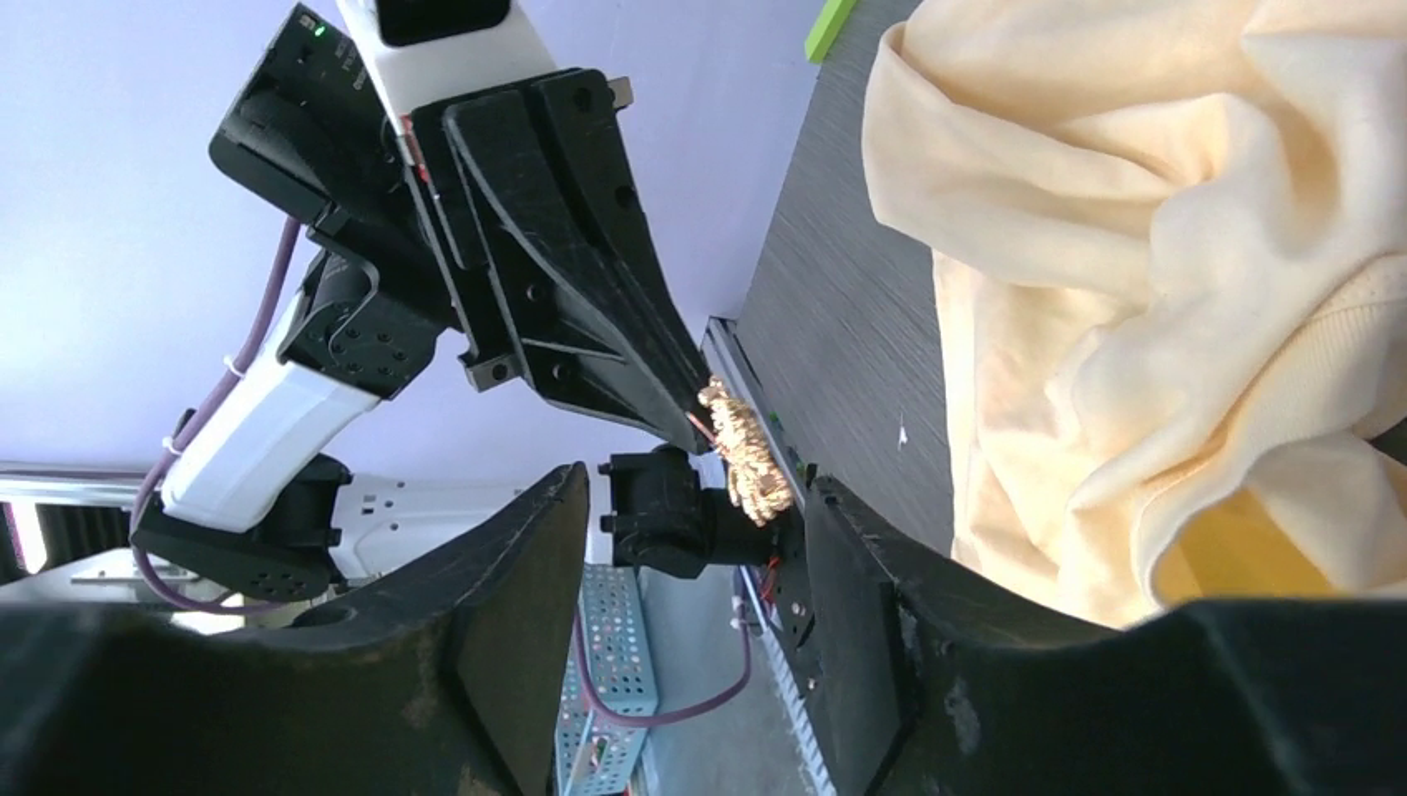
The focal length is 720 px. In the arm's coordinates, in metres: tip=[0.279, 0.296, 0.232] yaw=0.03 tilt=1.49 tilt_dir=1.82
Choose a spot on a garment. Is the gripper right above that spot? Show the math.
Garment: at (1135, 153)
Spot straight below the gripper: (1157, 541)
Error right in the picture ≈ 0.006 m (as if seen from straight overhead; perspective puts the point's pixel left of the landing spot)
Error up in the picture ≈ 0.147 m
Picture right, in the arm's axes = (cos(yaw), sin(yaw)) = (cos(0.03), sin(0.03)) = (1.000, 0.030)
Picture up, in the arm's axes = (-sin(yaw), cos(yaw)) = (-0.030, 1.000)
Move = error right · picture right + error up · picture up = 0.006 · (1.000, 0.030) + 0.147 · (-0.030, 1.000) = (0.002, 0.147) m
New position = tip + move = (0.279, 0.296) + (0.002, 0.147) = (0.281, 0.443) m
Length of the move = √(0.002² + 0.147²) = 0.147 m
Lined up (within 0.02 m)? 0.147 ≥ 0.02, so no
